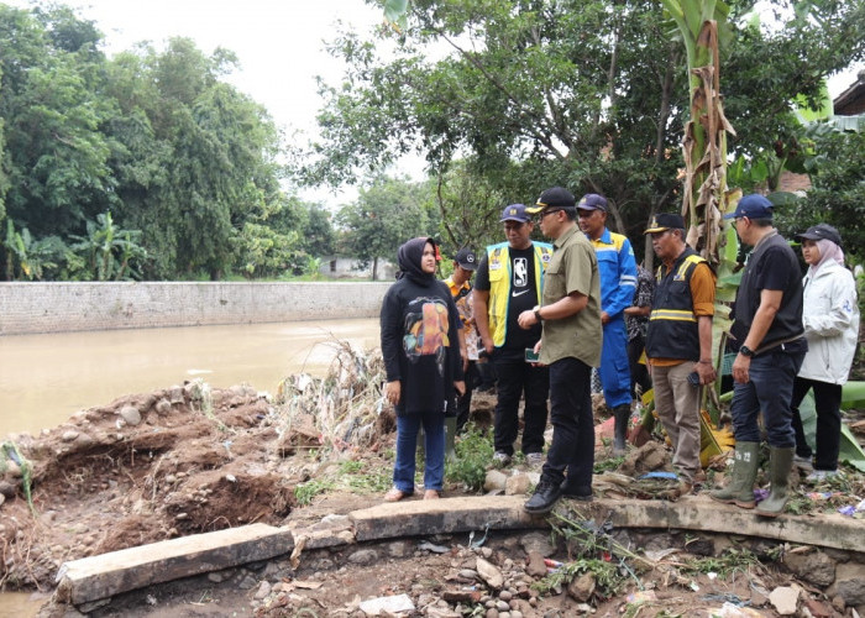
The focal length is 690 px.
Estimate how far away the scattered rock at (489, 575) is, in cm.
320.5
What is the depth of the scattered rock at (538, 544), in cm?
344.5
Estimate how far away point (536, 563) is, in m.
3.326
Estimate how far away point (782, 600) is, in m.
3.059
